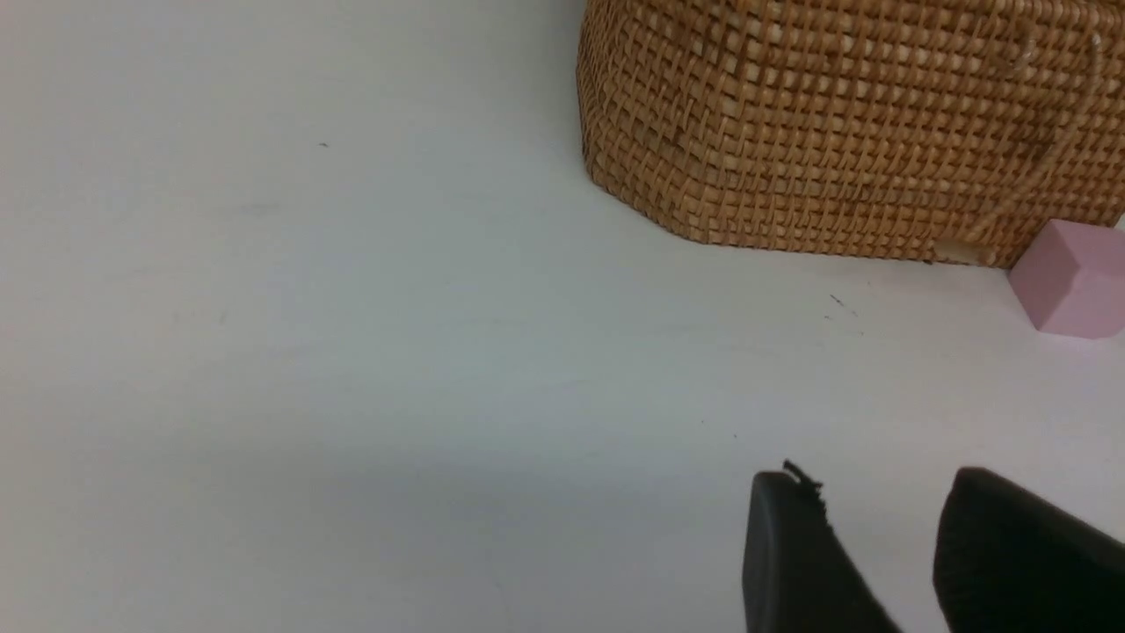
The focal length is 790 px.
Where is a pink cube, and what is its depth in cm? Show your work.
Position in the image: (1068, 273)
Opposite edges: (1066, 221), (1066, 334)
Size in pixels = 334 - 221 = 113 px
True size ~ 4.7 cm
Distance = focal length * true size / size in pixels = 790 * 4.7 / 113 = 32.9 cm
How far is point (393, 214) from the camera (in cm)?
31.3
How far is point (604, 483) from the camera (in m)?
0.243
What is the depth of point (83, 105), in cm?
32.5
